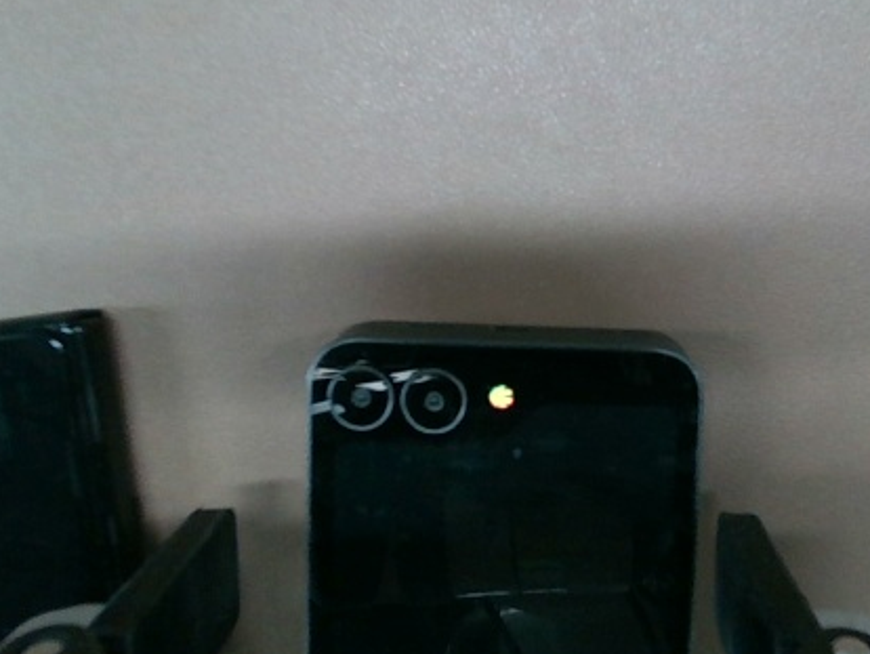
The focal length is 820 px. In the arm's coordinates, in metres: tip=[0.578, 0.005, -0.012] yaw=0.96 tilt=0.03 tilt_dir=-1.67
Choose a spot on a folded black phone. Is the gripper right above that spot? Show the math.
Folded black phone: at (505, 520)
Where the gripper would land: (478, 531)
Gap right in the image: about 0.007 m
Gap up in the image: about 0.011 m
Image right, in the arm's axes = (cos(yaw), sin(yaw)) = (cos(0.96), sin(0.96)) = (0.574, 0.819)
Image up, in the arm's axes = (-sin(yaw), cos(yaw)) = (-0.819, 0.574)
Move = gap right * image right + gap up * image up = 0.007 * (0.574, 0.819) + 0.011 * (-0.819, 0.574) = (-0.005, 0.012) m
Goal = tip + move = (0.578, 0.005) + (-0.005, 0.012) = (0.573, 0.017) m
Distance to move = sqrt((-0.005)^2 + 0.012^2) = 0.013 m
Lined up (within 0.02 m)? 0.013 < 0.02, so yes
